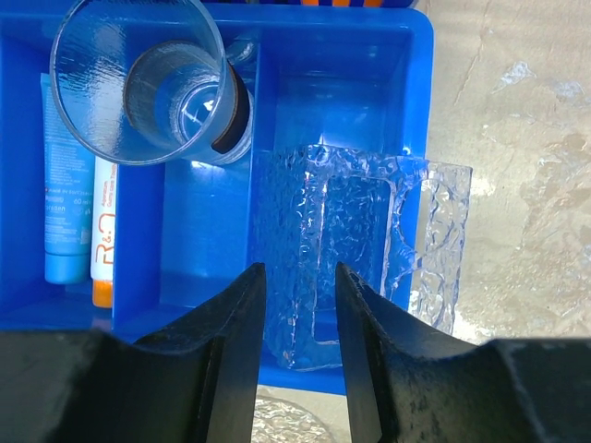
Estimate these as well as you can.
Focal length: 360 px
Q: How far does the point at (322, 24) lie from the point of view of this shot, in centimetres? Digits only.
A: 18.0
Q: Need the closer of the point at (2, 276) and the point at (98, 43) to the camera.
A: point at (98, 43)
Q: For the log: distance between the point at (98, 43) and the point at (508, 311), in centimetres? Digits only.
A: 30.5
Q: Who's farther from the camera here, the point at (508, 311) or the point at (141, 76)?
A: point at (508, 311)
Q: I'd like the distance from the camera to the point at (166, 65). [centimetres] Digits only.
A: 21.1
